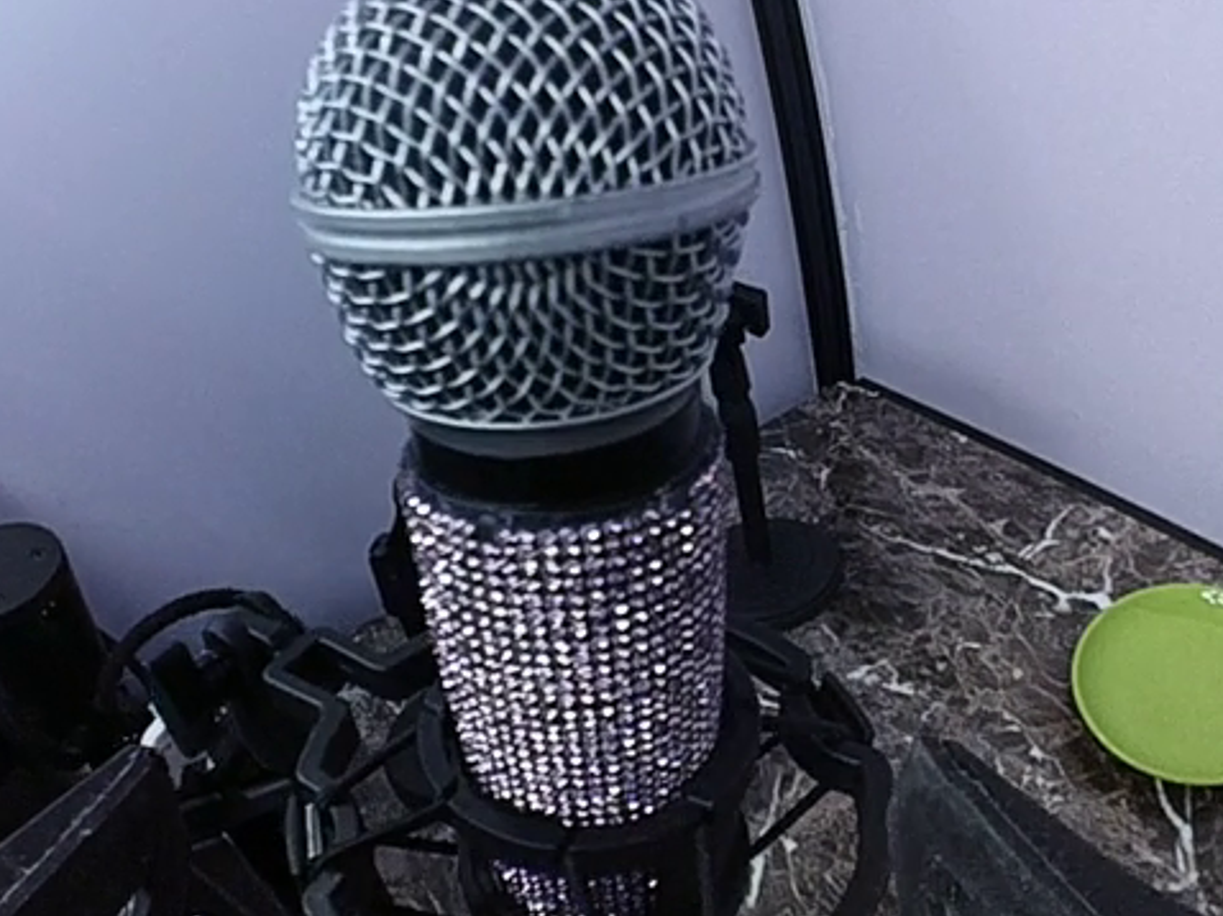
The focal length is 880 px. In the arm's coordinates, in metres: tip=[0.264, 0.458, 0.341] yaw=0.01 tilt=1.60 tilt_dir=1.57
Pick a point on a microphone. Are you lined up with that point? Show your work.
Microphone: pixel (528, 177)
Going straight down, the gripper lands: below the image
Gap right in the image ≈ 0.014 m
Gap up in the image ≈ 0.019 m
Image right, in the arm's axes = (cos(yaw), sin(yaw)) = (cos(0.01), sin(0.01)) = (1.000, 0.010)
Image up, in the arm's axes = (-sin(yaw), cos(yaw)) = (-0.010, 1.000)
Move = gap right · image right + gap up · image up = 0.014 · (1.000, 0.010) + 0.019 · (-0.010, 1.000) = (0.014, 0.019) m
New position = tip + move = (0.264, 0.458) + (0.014, 0.019) = (0.278, 0.477) m
Distance to move = √(0.014² + 0.019²) = 0.024 m
Lined up (within 0.02 m)? 0.024 ≥ 0.02, so no
